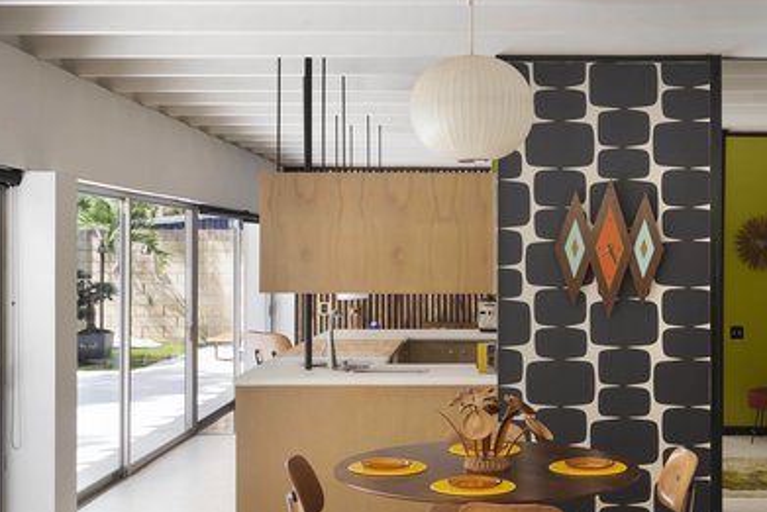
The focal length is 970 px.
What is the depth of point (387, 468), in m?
3.932
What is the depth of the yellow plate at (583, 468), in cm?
394.1
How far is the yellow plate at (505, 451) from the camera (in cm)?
430.5
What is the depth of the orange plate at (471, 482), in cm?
370.0
